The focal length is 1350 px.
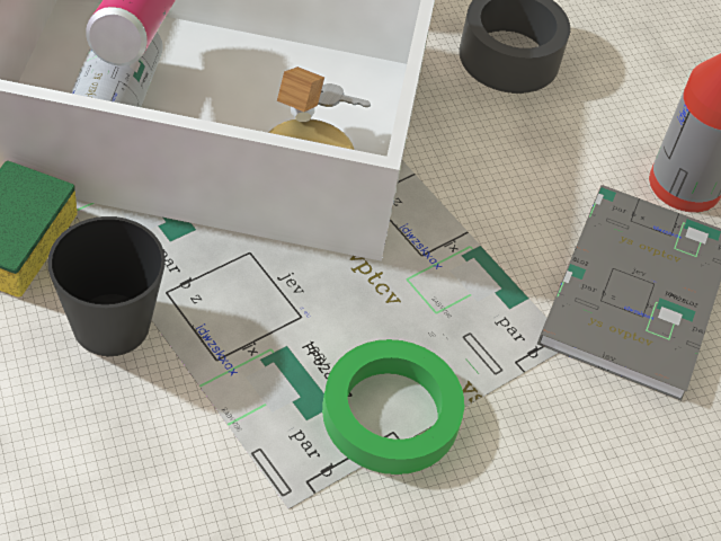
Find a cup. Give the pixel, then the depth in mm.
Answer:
(107,277), 1112 mm

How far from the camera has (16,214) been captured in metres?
1.12

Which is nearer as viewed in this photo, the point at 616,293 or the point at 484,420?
the point at 484,420

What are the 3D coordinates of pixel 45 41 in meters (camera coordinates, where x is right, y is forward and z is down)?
(-0.304, 1.300, -0.222)

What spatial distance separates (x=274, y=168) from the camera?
3.650 ft

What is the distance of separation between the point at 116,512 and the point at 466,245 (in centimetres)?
39.5

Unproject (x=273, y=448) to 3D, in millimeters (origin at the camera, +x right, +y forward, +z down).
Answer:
(-69, 1058, 139)

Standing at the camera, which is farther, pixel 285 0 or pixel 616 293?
pixel 285 0

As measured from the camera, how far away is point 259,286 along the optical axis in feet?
3.78

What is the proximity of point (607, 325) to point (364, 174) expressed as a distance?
24.6 centimetres

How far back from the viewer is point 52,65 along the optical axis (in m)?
1.28

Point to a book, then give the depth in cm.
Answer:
(639, 292), 117.2 cm

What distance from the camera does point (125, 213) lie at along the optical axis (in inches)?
46.65

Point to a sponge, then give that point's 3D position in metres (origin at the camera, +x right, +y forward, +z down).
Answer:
(11, 228), at (-0.288, 1.112, -0.035)

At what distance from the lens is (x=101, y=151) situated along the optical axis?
113.3 centimetres

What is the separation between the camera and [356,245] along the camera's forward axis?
1172mm

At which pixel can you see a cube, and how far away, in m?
(300, 89), 1.180 m

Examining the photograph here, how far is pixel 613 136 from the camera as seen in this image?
1.31 metres

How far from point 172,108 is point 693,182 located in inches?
19.08

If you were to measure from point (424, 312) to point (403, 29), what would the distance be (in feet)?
1.00

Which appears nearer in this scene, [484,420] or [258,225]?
[484,420]
